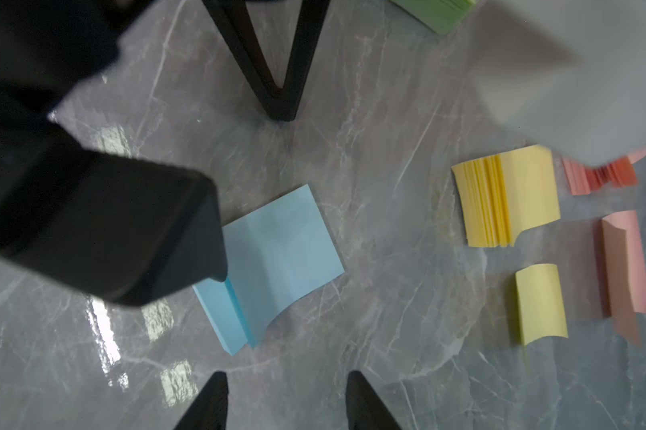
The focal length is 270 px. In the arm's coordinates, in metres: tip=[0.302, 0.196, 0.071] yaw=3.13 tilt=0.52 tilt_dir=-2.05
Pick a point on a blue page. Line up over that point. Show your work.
Blue page: at (284, 262)
Spot straight below the gripper: (265, 330)
Error right in the image ≈ 0.010 m
Error up in the image ≈ 0.035 m
Image right, in the arm's axes = (cos(yaw), sin(yaw)) = (cos(3.13), sin(3.13)) = (-1.000, 0.012)
Image up, in the arm's axes = (-sin(yaw), cos(yaw)) = (-0.012, -1.000)
Move = error right × image right + error up × image up = 0.010 × (-1.000, 0.012) + 0.035 × (-0.012, -1.000) = (-0.010, -0.035) m
New position = tip + move = (0.302, 0.196) + (-0.010, -0.035) = (0.292, 0.161) m
Distance to move = √((-0.010)² + (-0.035)²) = 0.036 m
Lined up to begin with (within 0.02 m)? 0.036 ≥ 0.02, so no
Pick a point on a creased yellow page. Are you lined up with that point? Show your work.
Creased yellow page: at (540, 296)
Spot straight below the gripper: (265, 330)
Error right in the image ≈ 0.204 m
Error up in the image ≈ 0.007 m
Image right, in the arm's axes = (cos(yaw), sin(yaw)) = (cos(3.13), sin(3.13)) = (-1.000, 0.012)
Image up, in the arm's axes = (-sin(yaw), cos(yaw)) = (-0.012, -1.000)
Move = error right × image right + error up × image up = 0.204 × (-1.000, 0.012) + 0.007 × (-0.012, -1.000) = (-0.204, -0.005) m
New position = tip + move = (0.302, 0.196) + (-0.204, -0.005) = (0.098, 0.191) m
Distance to move = √((-0.204)² + (-0.005)²) = 0.204 m
Lined up (within 0.02 m)? 0.204 ≥ 0.02, so no
